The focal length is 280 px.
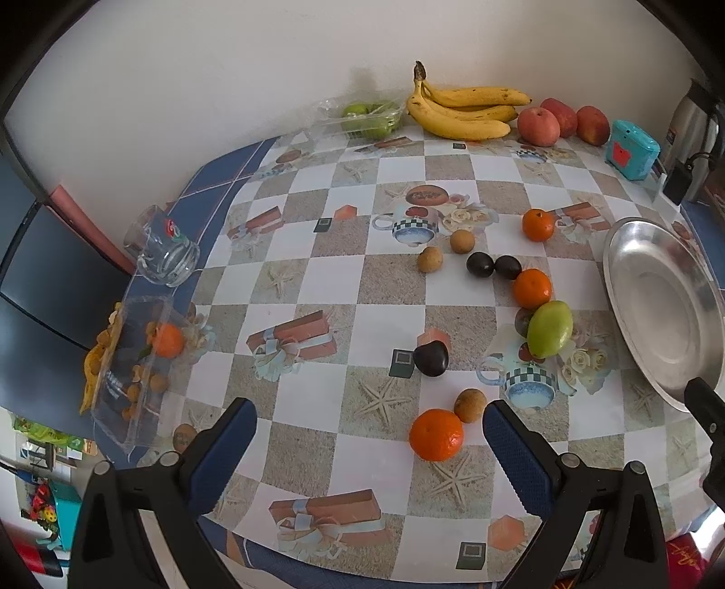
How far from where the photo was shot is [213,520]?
0.197 meters

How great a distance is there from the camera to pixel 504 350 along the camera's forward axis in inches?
8.64

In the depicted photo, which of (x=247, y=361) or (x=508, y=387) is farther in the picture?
(x=247, y=361)

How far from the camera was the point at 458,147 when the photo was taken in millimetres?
348

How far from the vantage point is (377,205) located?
328 mm

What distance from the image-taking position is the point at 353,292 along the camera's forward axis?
0.919 ft

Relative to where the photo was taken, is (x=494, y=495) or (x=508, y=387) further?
(x=508, y=387)

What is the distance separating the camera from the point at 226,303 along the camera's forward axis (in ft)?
1.042

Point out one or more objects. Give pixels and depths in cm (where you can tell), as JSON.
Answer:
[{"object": "dark plum", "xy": [431, 358], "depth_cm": 21.0}, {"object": "small brown fruit", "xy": [470, 404], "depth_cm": 18.9}, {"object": "clear tray", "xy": [132, 363]}, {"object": "tipped glass mug", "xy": [163, 247]}, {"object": "green pear", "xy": [549, 329], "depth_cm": 18.6}]

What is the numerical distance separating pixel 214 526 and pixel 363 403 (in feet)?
0.700

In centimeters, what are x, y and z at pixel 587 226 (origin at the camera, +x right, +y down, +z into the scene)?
(26.8, -11.3, 24.8)

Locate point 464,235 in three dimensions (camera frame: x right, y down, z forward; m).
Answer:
(0.097, -0.083, 0.257)

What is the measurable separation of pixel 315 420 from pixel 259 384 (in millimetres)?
71

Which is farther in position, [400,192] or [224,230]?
[224,230]

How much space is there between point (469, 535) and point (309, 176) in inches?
18.85

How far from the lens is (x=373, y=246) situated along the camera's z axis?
30.1 centimetres

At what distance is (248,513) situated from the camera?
19.7 cm

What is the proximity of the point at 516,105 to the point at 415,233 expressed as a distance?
347 mm
